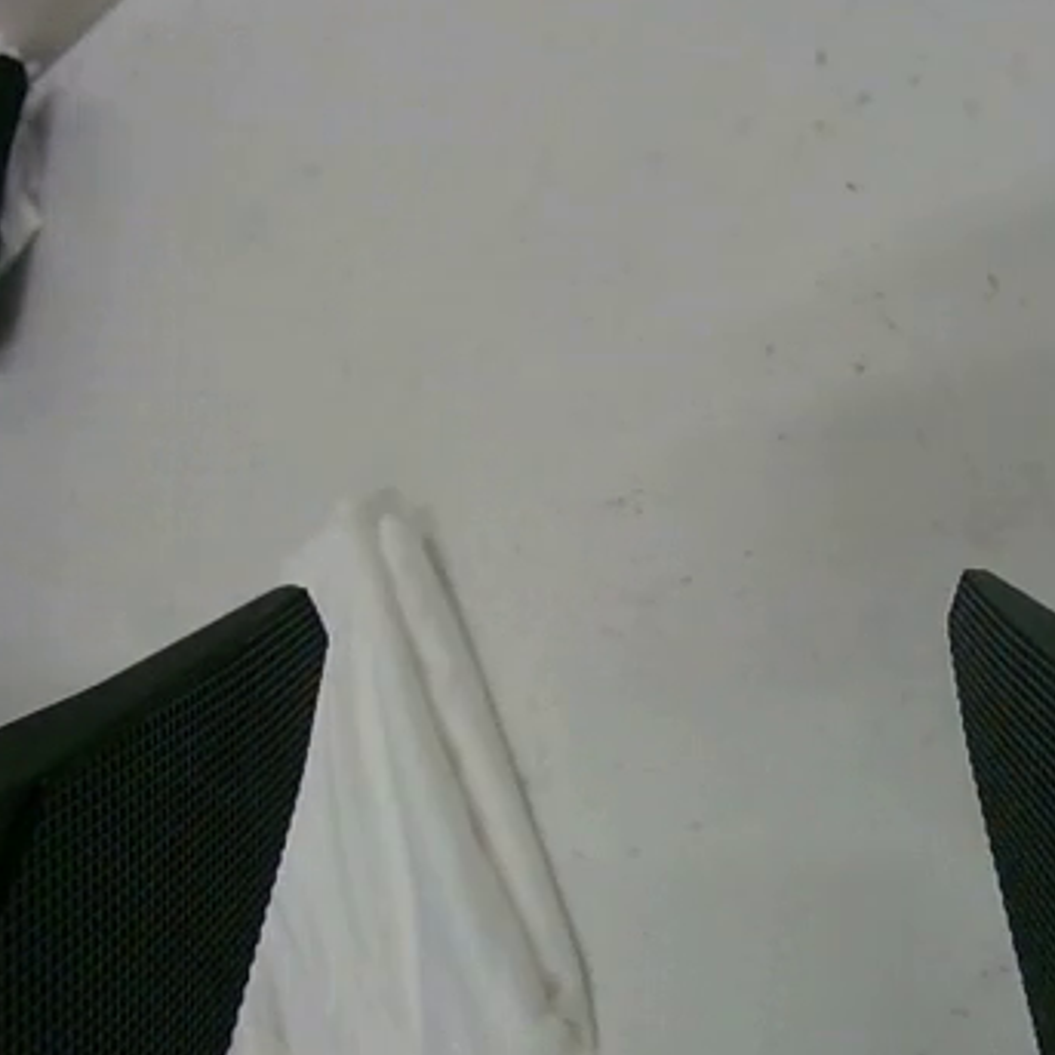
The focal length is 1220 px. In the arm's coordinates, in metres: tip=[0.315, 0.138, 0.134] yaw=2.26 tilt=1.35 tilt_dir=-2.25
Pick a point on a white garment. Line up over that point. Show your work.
White garment: at (416, 1007)
Where the gripper would land: (1043, 726)
Gap right in the picture ≈ -0.180 m
Gap up in the picture ≈ -0.051 m
Picture right, in the arm's axes = (cos(yaw), sin(yaw)) = (cos(2.26), sin(2.26)) = (-0.636, 0.772)
Picture up, in the arm's axes = (-sin(yaw), cos(yaw)) = (-0.772, -0.636)
Move = gap right × picture right + gap up × picture up = -0.180 × (-0.636, 0.772) + (-0.051) × (-0.772, -0.636) = (0.154, -0.107) m
New position = tip + move = (0.315, 0.138) + (0.154, -0.107) = (0.469, 0.031) m
Distance to move = √(0.154² + (-0.107)²) = 0.188 m
Lined up before moving (within 0.02 m)? 0.188 ≥ 0.02, so no
